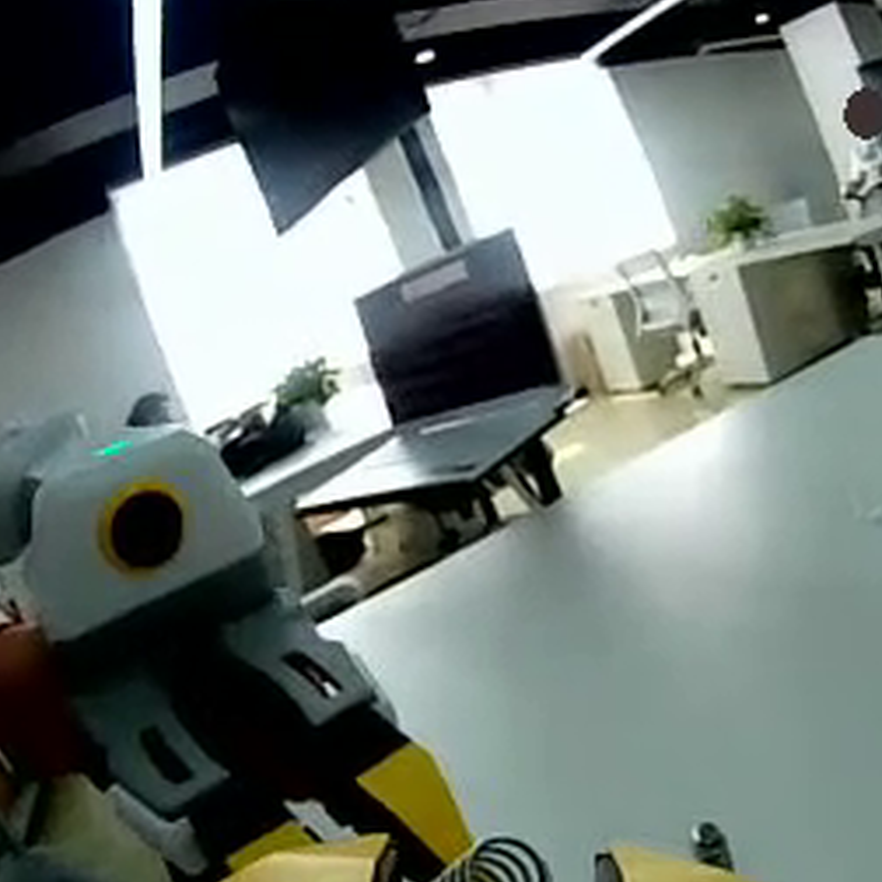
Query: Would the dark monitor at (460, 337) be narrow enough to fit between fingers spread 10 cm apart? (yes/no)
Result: no
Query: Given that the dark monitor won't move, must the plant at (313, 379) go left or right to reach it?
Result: right
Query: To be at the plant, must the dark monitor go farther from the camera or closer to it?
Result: farther
